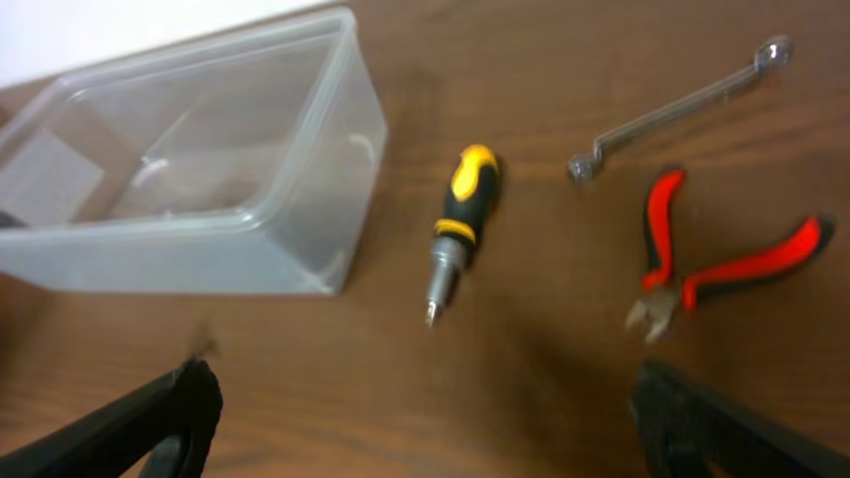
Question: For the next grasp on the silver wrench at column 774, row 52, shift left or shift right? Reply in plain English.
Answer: For the silver wrench at column 774, row 52, it's right.

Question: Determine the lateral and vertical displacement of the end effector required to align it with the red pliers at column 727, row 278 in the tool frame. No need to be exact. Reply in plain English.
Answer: The in-plane displacement from the gripper axis to the red pliers at column 727, row 278 amounts to 148 millimeters right and 33 millimeters down.

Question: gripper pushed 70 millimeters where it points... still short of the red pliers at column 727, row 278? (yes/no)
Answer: Yes.

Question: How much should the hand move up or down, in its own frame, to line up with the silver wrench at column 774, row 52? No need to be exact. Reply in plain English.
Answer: 65 millimeters up.

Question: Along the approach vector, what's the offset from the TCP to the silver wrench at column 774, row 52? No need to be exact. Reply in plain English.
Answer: 242 millimeters in the pointing direction.

